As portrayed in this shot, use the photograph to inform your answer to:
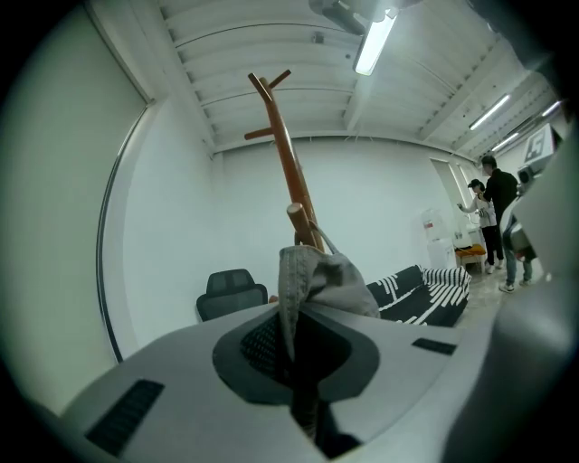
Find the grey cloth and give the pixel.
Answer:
(319, 282)

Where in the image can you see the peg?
[297, 216]

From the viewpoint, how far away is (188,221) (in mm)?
1053

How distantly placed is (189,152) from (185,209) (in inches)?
27.07

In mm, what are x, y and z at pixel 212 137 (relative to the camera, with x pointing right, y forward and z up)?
(-1144, 1583, 1372)

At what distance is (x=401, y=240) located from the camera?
1.725 meters

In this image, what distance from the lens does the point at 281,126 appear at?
0.259 metres

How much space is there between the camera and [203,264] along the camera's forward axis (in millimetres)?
1155

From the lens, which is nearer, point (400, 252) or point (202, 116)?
point (202, 116)

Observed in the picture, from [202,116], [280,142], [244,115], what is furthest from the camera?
[244,115]

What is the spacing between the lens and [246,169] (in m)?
1.834

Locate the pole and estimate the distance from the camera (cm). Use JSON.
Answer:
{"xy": [287, 167], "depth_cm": 23.6}

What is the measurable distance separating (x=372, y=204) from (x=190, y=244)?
2.259 m

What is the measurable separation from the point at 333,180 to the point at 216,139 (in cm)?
187.5

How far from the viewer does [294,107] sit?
1539mm

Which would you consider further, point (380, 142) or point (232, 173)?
point (380, 142)

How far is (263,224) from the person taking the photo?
1681 millimetres

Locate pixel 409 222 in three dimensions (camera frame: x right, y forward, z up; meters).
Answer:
(1.900, 1.792, 0.152)

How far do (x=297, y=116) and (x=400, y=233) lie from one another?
92.93 inches

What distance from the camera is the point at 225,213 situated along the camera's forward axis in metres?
1.682
